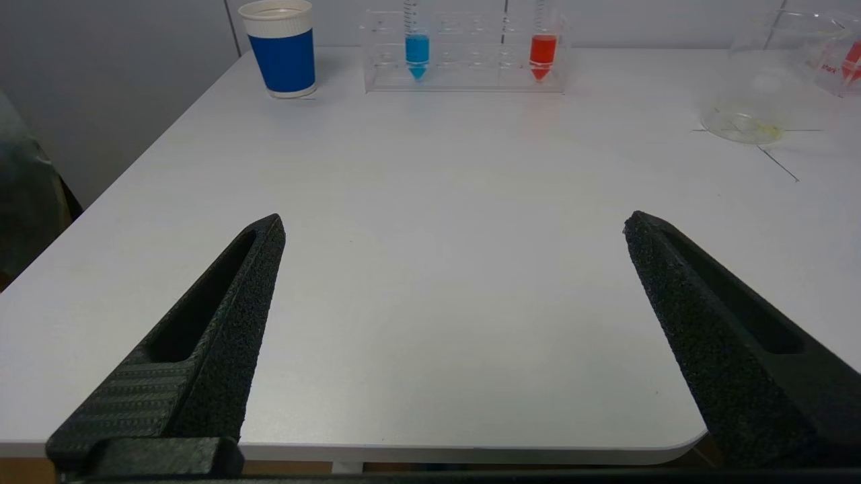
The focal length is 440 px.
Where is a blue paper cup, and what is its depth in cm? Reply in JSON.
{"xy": [283, 50], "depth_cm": 46.6}
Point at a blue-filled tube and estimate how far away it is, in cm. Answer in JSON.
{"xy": [416, 56], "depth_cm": 50.1}
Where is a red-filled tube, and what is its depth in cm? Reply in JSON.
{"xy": [542, 56], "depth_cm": 50.5}
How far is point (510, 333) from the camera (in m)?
0.256
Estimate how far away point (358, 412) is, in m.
0.221
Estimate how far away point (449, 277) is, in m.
0.291
